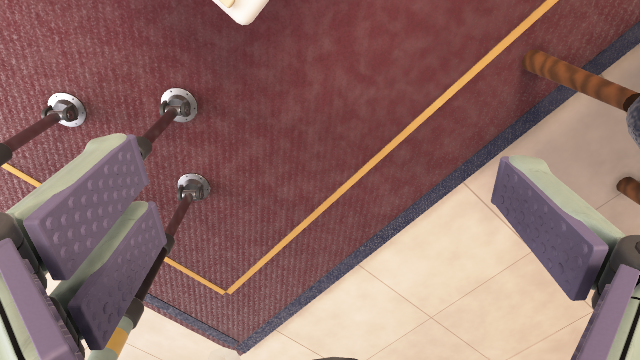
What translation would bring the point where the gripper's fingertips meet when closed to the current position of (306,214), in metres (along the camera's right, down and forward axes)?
(-0.044, 0.107, 1.048)

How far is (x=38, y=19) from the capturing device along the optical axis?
88.6 centimetres

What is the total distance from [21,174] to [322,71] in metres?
0.915

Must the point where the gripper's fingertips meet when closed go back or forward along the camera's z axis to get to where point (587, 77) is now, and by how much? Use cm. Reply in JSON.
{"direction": "forward", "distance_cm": 61.9}

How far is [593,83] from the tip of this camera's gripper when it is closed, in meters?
0.823

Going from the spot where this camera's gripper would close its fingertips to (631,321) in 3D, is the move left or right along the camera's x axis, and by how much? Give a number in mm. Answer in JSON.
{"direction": "right", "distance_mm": 56}

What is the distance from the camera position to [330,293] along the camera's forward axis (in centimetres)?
137.6

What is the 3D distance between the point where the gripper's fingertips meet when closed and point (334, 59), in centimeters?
87.1

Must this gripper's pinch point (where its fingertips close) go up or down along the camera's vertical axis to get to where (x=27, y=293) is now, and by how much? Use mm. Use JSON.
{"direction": "down", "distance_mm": 17}

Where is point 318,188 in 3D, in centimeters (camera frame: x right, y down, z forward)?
(-0.5, 2.6, 113.5)

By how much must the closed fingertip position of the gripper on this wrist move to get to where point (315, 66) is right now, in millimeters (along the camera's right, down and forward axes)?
(-13, -291, 822)

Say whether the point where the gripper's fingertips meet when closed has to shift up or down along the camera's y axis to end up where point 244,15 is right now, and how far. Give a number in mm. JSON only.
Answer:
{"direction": "up", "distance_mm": 218}

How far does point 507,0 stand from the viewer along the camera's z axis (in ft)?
2.917

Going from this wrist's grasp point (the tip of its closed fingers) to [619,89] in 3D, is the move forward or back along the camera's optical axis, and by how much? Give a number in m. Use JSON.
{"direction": "forward", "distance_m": 0.545}

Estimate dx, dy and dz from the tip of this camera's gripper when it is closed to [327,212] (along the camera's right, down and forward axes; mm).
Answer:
(22, 100, 1046)

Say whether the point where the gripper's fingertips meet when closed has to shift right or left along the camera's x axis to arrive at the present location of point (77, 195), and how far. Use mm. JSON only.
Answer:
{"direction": "left", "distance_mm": 62}

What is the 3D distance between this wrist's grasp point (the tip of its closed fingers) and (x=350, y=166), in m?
0.972

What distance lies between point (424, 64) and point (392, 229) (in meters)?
0.522

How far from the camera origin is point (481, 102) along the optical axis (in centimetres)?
101.2

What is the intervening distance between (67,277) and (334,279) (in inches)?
50.11
